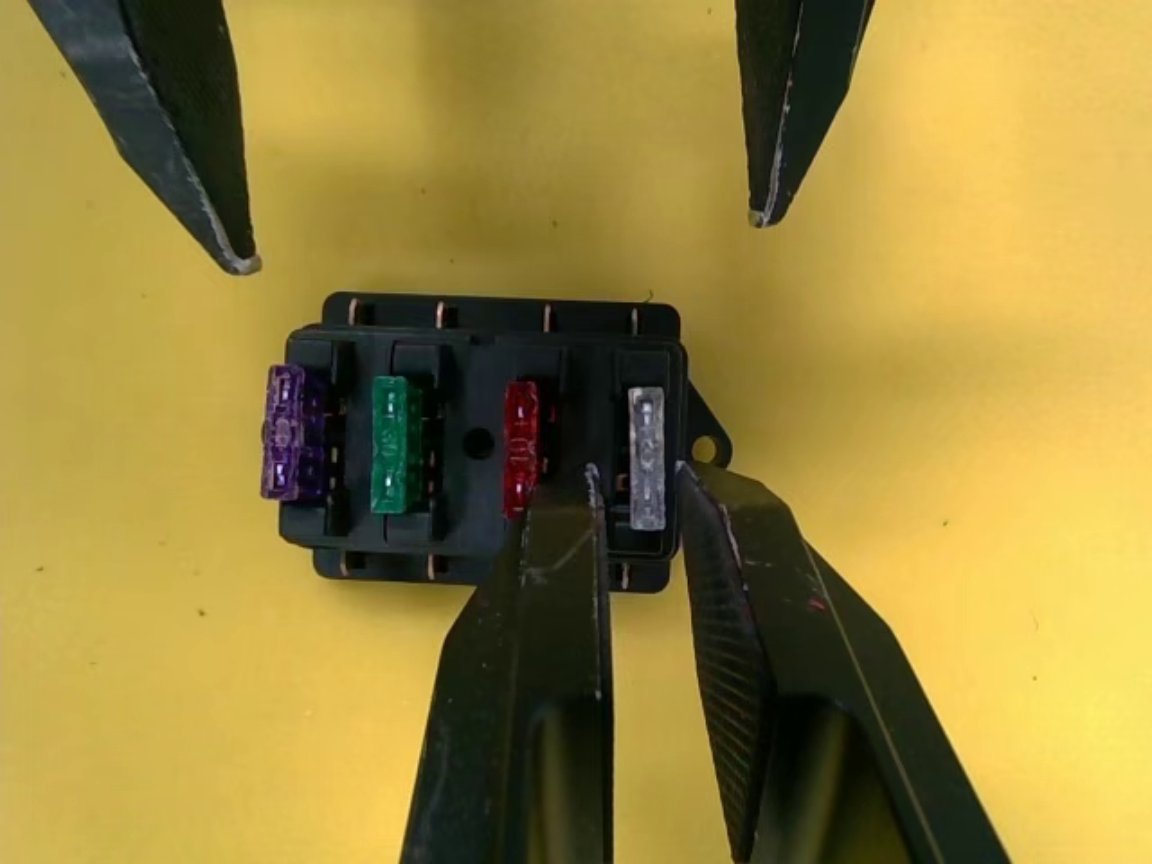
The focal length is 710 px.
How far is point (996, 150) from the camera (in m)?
0.14
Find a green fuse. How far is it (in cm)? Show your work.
Pixel: (398, 427)
Endpoints: (397, 377), (397, 512)
Size in the image = 512 - 377 = 135 px
Real size ≈ 2.1 cm
Depth = focal length · real size / size in the image = 710 · 2.1 / 135 = 11.0 cm
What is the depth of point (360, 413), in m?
0.12
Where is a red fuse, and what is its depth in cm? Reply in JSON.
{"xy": [522, 396], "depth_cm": 11.1}
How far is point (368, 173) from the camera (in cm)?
13.3
